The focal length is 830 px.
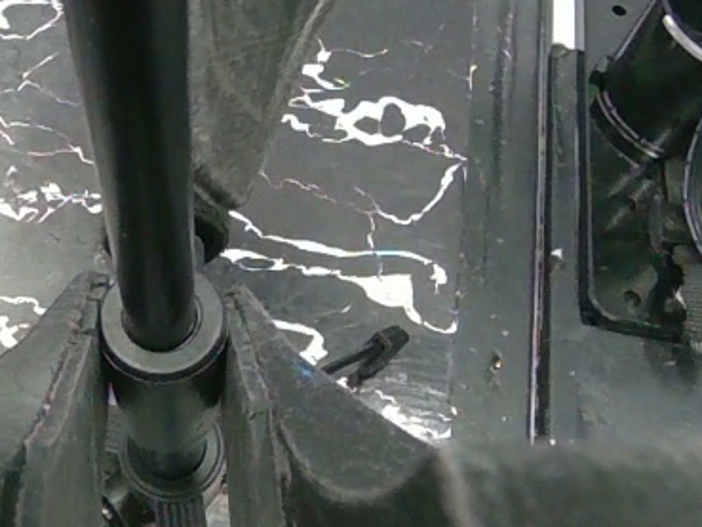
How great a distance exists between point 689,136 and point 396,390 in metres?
0.146

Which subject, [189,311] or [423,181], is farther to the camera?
[423,181]

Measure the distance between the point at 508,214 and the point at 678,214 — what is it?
59mm

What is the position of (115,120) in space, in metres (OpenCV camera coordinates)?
(-0.022, -0.013, 0.073)

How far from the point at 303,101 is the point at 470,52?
80mm

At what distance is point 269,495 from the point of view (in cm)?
7.8

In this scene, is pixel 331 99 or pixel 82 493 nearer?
pixel 82 493

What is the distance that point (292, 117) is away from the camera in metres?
0.342

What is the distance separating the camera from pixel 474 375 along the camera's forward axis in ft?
1.008

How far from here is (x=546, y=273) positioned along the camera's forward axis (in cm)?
33.2

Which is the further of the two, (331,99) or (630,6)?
(630,6)

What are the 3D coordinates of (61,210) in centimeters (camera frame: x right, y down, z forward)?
(-11.2, -2.0, 30.5)

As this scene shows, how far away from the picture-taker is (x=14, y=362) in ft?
0.324

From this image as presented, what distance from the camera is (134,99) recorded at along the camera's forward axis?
71 millimetres

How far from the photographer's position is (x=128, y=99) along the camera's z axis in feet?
0.232

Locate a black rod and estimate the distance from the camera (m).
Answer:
(120, 21), 0.063 m

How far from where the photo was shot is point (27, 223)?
0.985ft

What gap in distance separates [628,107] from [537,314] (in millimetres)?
91
